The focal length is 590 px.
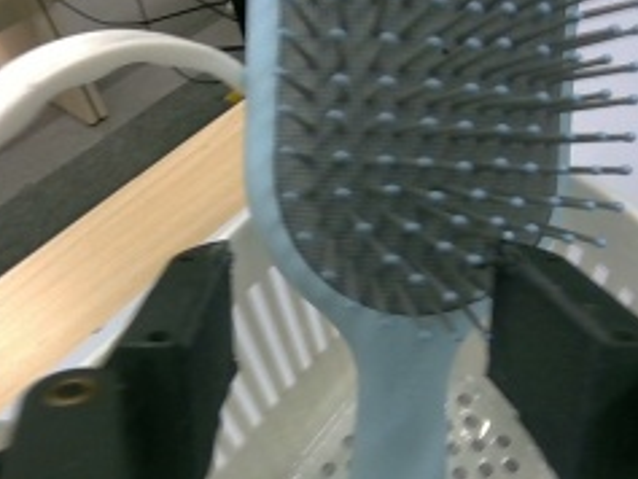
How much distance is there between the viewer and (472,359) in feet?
0.687

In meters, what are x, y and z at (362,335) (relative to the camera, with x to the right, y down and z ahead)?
(0.007, 0.016, 0.095)

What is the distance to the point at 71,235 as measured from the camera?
340 mm

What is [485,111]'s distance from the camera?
0.093 m

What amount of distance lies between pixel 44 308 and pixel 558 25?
0.284 meters

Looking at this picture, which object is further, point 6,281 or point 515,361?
point 6,281

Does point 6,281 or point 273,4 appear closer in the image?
point 273,4

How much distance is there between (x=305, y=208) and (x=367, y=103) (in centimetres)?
1.9

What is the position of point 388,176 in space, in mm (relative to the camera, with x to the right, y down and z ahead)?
(11, -10, 92)

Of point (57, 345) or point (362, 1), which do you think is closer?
point (362, 1)

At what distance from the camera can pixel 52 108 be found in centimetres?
170.4

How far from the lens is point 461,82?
9.2 centimetres

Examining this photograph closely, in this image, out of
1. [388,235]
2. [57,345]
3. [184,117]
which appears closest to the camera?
[388,235]

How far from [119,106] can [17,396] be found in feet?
5.025

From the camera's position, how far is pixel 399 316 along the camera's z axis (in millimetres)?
96

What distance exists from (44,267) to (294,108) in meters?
0.280

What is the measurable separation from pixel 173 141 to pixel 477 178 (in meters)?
1.504

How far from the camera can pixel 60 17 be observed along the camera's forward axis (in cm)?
142.6

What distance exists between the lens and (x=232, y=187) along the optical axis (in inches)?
13.41

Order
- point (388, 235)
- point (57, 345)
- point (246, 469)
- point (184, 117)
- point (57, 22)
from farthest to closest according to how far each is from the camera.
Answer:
point (184, 117) > point (57, 22) > point (57, 345) > point (246, 469) > point (388, 235)

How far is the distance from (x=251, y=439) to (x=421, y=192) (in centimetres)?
12.1

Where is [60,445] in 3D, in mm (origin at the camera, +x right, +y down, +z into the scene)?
(-26, 21, 59)

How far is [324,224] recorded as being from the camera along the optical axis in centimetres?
9.2
